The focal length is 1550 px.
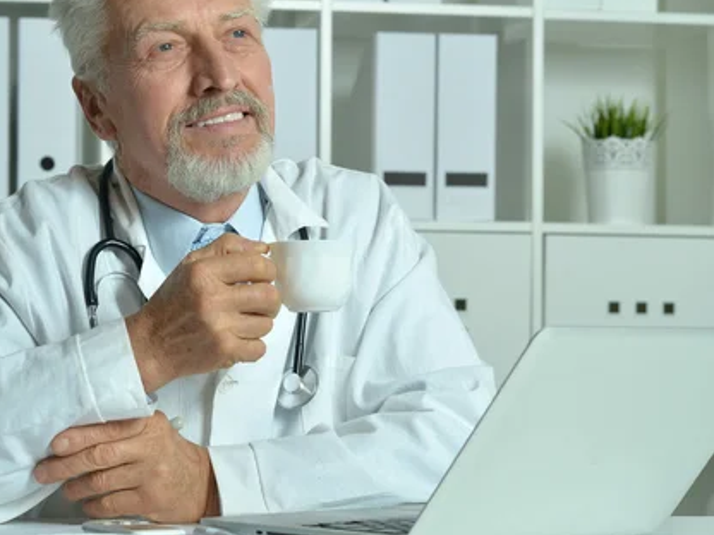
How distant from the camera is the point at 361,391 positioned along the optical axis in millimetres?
1779

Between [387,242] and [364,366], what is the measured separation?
0.59ft

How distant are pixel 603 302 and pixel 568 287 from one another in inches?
3.1

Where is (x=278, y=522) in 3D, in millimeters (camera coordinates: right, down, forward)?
(-63, 206, 1253)

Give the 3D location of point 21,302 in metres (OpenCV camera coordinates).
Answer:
(-0.37, 0.04, 1.72)

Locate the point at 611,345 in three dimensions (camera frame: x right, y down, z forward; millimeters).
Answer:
(180, 55, 1097)

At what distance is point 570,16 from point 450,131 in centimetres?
37

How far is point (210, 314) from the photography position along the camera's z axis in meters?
1.48

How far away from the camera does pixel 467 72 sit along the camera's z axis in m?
3.11

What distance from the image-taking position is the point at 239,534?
1.25 meters

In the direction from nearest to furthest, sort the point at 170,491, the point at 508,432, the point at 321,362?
the point at 508,432 → the point at 170,491 → the point at 321,362

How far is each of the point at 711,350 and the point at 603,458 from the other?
0.38ft

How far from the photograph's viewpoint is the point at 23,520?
152 centimetres

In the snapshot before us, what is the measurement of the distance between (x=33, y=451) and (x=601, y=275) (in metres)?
1.93

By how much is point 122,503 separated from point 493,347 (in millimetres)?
1760

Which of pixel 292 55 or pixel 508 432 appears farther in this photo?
pixel 292 55

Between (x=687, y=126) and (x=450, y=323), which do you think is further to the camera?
(x=687, y=126)

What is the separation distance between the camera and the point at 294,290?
148cm

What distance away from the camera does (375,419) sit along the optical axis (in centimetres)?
161

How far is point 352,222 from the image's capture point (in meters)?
1.91

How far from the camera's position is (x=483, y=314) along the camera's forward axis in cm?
315

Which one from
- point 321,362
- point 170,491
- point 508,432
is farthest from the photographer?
point 321,362

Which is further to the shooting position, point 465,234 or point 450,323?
point 465,234
